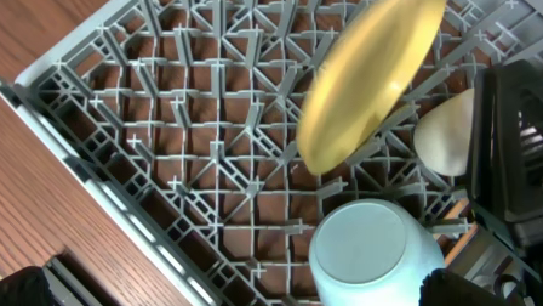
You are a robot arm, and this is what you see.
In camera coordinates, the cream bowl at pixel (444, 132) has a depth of 38 centimetres.
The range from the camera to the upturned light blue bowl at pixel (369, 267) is 33 centimetres.
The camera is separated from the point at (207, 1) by 47 centimetres.
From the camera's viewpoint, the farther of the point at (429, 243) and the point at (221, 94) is the point at (221, 94).
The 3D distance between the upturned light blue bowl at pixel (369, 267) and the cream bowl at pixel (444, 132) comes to 15 centimetres.
